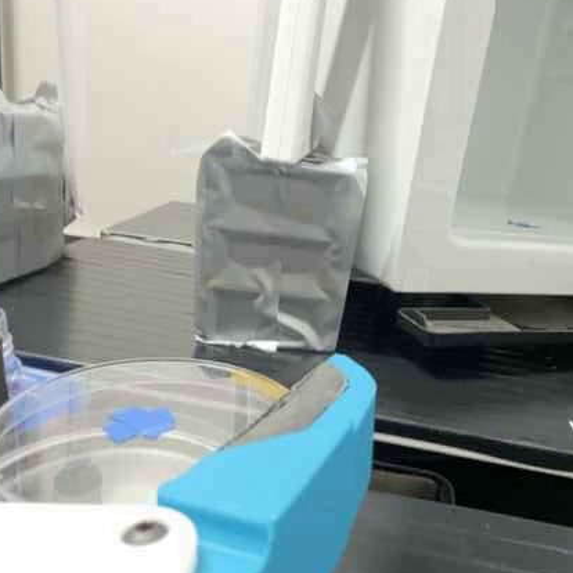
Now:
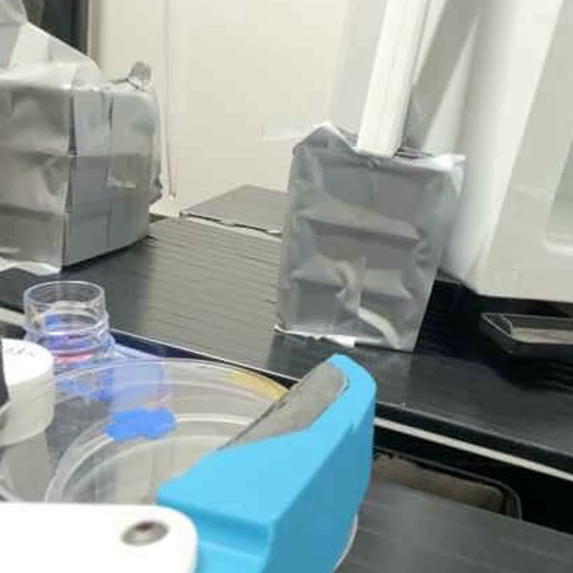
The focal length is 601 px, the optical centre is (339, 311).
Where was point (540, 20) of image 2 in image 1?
[427, 25]
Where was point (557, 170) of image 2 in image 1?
[456, 168]
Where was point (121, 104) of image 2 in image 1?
[22, 125]
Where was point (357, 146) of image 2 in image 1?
[262, 153]
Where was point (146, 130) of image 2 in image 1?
[52, 150]
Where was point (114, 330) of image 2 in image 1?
[19, 352]
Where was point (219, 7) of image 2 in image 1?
[134, 25]
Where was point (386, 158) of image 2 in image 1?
[292, 164]
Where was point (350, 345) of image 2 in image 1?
[273, 350]
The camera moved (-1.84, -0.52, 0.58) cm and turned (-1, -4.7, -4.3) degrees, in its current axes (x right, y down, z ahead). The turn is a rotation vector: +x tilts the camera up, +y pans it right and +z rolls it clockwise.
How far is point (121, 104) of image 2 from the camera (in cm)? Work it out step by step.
In image 1: (22, 125)
Lens distortion: too large to triangulate
Depth ≈ 42.6 cm
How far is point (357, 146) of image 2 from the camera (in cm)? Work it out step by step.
In image 1: (262, 153)
Lens distortion: small
Corrected for the turn = (262, 153) rotated by (1, 4.7, 4.3) degrees = (324, 139)
Disparity in x = 324 - 357 = -33 px
Pixels from centre = 324 - 339 = -15 px
Depth = (focal length · move right - pixels from centre · move ahead) / disparity = (601 · (-1.84) - (-15) · 0.58) / (-33) = (-1105.84 - (-8.7)) / (-33) = -1097.14 / (-33) = 33.2 cm
